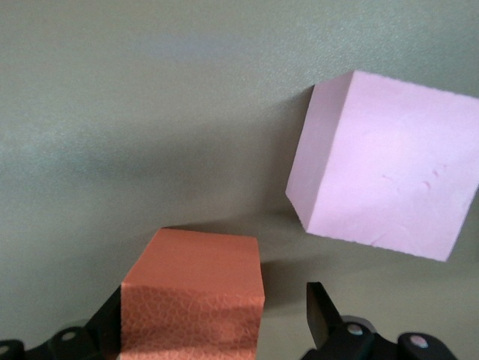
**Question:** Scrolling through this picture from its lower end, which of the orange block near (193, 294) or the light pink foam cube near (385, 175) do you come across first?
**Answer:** The orange block

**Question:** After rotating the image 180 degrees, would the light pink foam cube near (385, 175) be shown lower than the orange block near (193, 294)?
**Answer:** Yes

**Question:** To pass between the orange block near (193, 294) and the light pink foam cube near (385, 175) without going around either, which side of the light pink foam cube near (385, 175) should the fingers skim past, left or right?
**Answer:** Left

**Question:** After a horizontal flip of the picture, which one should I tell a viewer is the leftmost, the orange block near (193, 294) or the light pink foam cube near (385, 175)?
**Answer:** The light pink foam cube

